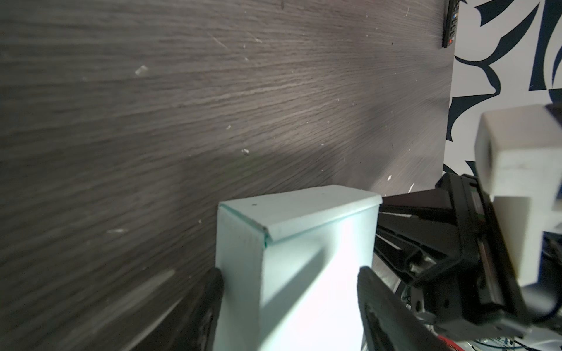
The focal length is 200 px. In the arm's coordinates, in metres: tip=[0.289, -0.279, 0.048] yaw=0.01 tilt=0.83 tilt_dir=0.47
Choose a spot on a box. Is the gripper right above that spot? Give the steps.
Box: at (303, 273)
Going straight down, the gripper lands at: (286, 279)
Offset right in the picture ~ 0.000 m
Offset up in the picture ~ 0.009 m
Picture right, in the arm's axes = (cos(yaw), sin(yaw)) = (cos(0.01), sin(0.01)) = (1.000, 0.010)
Picture up, in the arm's axes = (-sin(yaw), cos(yaw)) = (-0.010, 1.000)
Move = offset right * picture right + offset up * picture up = 0.000 * (1.000, 0.010) + 0.009 * (-0.010, 1.000) = (0.000, 0.009) m
Target = tip + move = (0.289, -0.279) + (0.000, 0.009) = (0.289, -0.270) m
Distance to move = sqrt(0.000**2 + 0.009**2) = 0.009 m
Lined up (within 0.02 m)? 0.009 < 0.02, so yes
